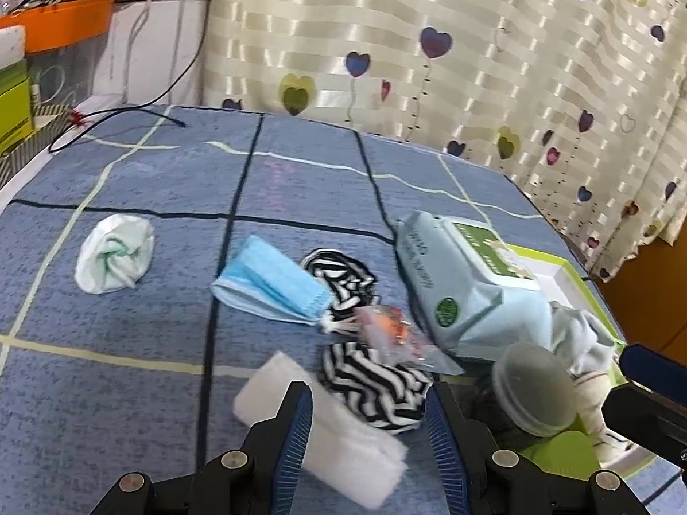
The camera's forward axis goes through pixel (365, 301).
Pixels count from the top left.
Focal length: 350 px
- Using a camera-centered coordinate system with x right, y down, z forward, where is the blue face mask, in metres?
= (-0.068, -0.013, 0.242)
